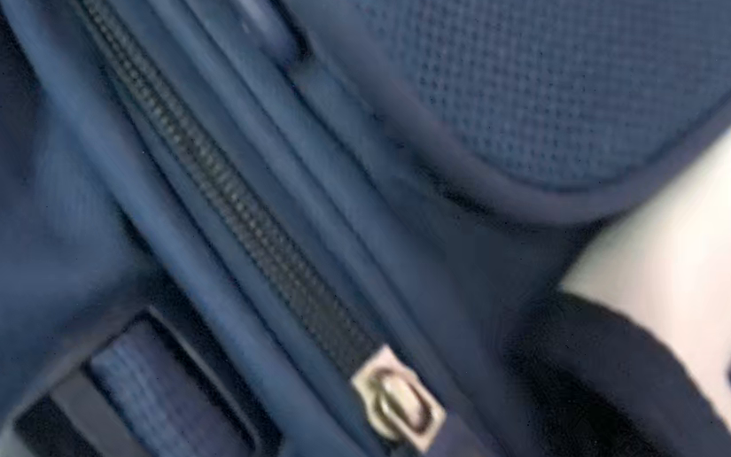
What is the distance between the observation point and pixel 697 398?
0.091 m

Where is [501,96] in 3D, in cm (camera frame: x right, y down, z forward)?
(1.9, -1.8, 8.8)

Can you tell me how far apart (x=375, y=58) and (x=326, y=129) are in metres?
0.011

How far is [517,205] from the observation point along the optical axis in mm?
87

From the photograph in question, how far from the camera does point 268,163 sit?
83 mm

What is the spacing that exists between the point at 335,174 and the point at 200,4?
0.028 metres

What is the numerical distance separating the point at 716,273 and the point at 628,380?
0.025 metres

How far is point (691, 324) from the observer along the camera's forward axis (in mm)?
95

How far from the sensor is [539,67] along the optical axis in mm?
93

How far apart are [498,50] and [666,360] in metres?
0.049

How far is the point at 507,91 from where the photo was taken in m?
0.089

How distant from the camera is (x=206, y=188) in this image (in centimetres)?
8.2

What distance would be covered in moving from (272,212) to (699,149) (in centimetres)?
6.9

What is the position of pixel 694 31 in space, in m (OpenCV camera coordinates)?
(0.053, -0.030, 0.102)

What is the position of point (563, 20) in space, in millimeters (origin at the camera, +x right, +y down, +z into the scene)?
(30, -30, 95)

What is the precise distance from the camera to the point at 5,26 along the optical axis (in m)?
0.083

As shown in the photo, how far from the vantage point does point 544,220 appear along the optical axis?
0.291ft

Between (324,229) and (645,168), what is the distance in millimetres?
51
